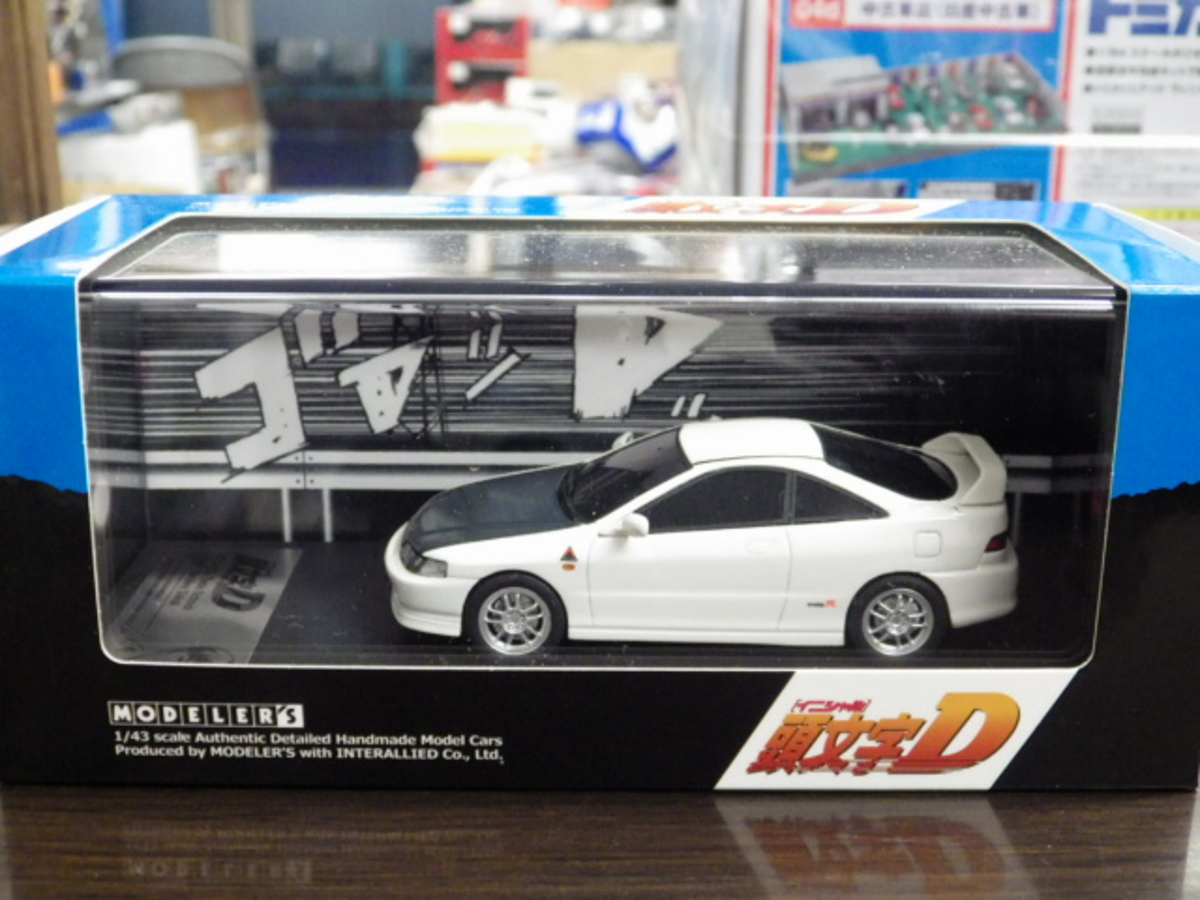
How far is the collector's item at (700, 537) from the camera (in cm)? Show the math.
Endpoints: (383, 553), (1017, 553)
True size ≈ 10.5 cm
Apparent size = 1017 - 383 = 634 px
Focal length ≈ 1730 px
Depth = focal length × true size / apparent size = 1730 × 10.5 / 634 = 28.7 cm
